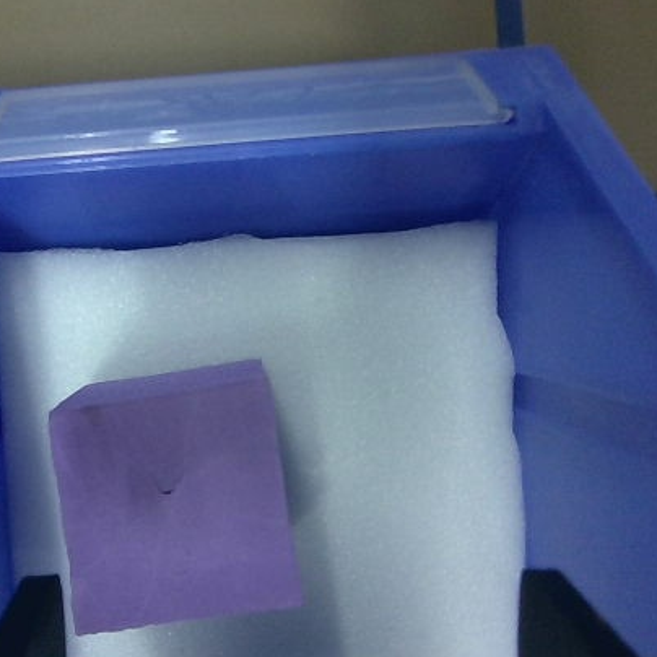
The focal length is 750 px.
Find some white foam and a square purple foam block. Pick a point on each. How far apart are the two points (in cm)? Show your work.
White foam: pixel (376, 332), depth ≈ 25.1 cm
Square purple foam block: pixel (166, 459), depth ≈ 19.5 cm
Offset in the image plane ≈ 7.3 cm
Depth offset = 25.1 - 19.5 = 5.6 cm
Distance = √(offset in the image plane² + depth offset²) = √(7.3² + 5.6²) = 9.2 cm
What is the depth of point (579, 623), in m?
0.119
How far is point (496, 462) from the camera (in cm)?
25.0
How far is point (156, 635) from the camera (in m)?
0.253
